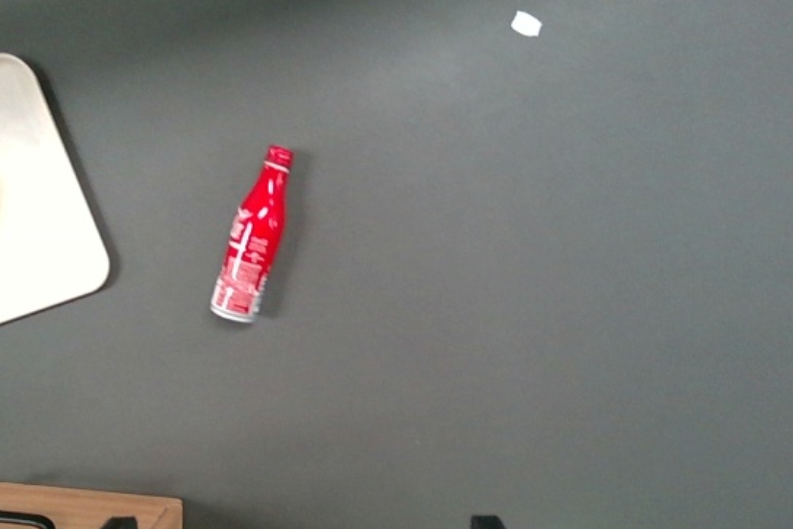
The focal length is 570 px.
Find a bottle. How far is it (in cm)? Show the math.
Pixel: (254, 234)
Edges: (231, 318), (280, 147)
Size in the image = sqrt((280 - 231)**2 + (318 - 147)**2) = 178 px
Real size ~ 18.7 cm
Distance from the camera = focal length * real size / size in the image = 570 * 18.7 / 178 = 59.9 cm
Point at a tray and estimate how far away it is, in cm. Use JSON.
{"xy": [37, 256], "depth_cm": 63.2}
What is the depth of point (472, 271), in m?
0.62
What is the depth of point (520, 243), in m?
0.62
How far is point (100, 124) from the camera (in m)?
0.61
